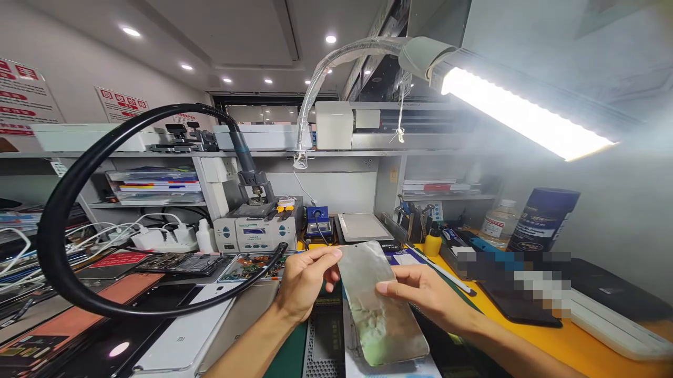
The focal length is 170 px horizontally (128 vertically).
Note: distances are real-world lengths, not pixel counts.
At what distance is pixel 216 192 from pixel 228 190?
9.0 cm

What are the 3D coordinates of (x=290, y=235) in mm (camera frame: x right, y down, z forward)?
(-110, 156, 425)

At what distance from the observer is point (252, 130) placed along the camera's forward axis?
393 mm

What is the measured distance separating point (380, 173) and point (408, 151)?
8.13 inches

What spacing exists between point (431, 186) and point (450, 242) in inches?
8.37

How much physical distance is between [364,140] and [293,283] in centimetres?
40.9

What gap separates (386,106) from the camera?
441 mm

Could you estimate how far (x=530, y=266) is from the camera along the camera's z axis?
0.368 metres

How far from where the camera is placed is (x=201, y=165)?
16.90 inches

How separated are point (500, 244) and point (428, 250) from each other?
0.259 meters

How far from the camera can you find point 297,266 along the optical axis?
8.94 inches

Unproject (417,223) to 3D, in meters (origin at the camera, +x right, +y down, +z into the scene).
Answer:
(0.238, 0.131, 0.480)

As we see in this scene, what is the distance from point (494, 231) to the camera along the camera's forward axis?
0.475m

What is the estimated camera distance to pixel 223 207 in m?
0.499

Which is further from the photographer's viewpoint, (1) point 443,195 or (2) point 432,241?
(1) point 443,195

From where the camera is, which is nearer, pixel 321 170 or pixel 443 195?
pixel 443 195

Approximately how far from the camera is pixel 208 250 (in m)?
0.433

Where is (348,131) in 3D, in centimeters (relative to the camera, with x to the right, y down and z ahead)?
(3.4, -18.1, 39.8)

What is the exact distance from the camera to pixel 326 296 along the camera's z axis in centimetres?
31.4

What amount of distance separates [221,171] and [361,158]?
1.464 ft
